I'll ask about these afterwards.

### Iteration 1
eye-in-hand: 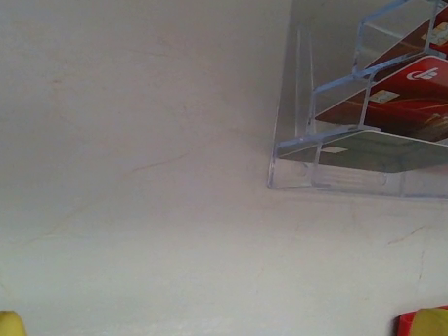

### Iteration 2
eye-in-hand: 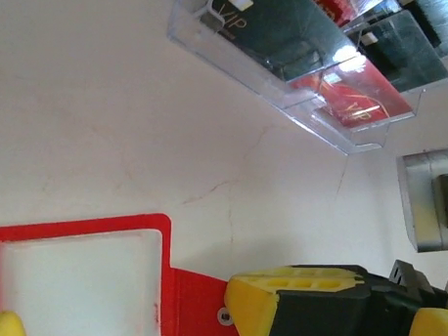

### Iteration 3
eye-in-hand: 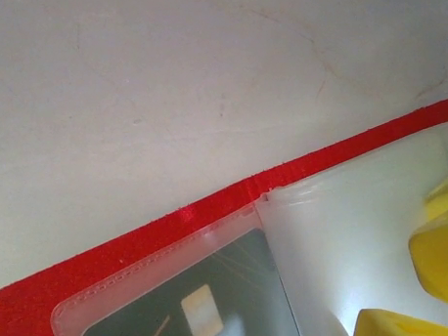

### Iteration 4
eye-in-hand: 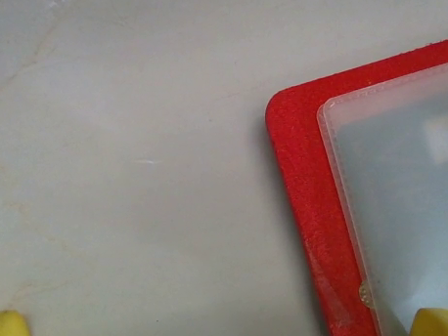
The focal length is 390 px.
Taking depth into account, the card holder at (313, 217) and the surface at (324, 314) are 2.5 cm apart.
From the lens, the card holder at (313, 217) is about 9.6 cm away.
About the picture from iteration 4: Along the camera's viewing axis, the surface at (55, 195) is 9.2 cm out.
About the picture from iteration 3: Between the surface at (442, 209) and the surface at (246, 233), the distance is 6.5 cm.
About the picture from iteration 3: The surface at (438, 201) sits 11.9 cm from the camera.
